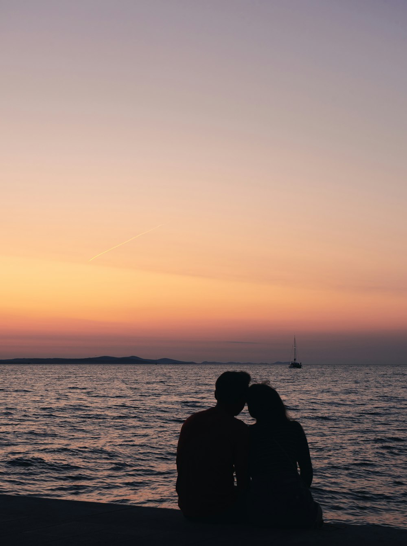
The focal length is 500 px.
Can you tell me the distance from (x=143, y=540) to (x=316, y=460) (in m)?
15.9

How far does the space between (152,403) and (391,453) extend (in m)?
27.2

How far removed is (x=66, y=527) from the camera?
5.57 metres

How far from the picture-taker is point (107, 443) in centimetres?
2269

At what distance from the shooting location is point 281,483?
5227 millimetres

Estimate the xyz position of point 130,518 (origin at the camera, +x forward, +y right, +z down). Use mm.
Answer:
(5980, -872, 2928)

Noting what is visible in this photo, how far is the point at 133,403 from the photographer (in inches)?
1790

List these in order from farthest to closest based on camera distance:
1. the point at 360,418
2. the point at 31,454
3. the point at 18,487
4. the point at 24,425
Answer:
the point at 360,418
the point at 24,425
the point at 31,454
the point at 18,487

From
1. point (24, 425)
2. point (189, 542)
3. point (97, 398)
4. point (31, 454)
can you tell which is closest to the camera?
point (189, 542)

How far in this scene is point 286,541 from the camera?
4867 millimetres

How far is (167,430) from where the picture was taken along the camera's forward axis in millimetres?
27422

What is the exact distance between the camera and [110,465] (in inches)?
704

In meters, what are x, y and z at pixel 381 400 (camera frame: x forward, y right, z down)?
(54.06, 19.22, 13.73)

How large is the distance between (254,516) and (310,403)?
1757 inches

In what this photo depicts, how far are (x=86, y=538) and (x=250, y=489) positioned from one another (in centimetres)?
178

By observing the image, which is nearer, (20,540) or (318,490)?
(20,540)

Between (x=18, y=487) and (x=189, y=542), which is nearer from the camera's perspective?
(x=189, y=542)

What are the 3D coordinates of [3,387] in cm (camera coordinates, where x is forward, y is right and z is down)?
(7656, -3058, 1745)

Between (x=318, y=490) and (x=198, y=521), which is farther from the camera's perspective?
(x=318, y=490)

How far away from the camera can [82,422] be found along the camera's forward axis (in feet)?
101

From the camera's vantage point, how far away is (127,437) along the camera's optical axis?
24641 mm

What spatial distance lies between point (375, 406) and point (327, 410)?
8281mm

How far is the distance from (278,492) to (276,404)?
2.96 feet
